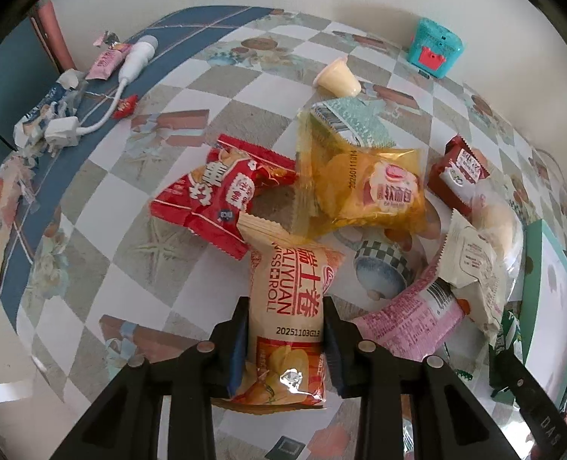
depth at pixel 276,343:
3 inches.
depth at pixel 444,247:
5 inches.
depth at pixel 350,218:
5 inches.
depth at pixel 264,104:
8 inches.
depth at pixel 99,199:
6 inches.
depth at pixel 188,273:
6 inches.
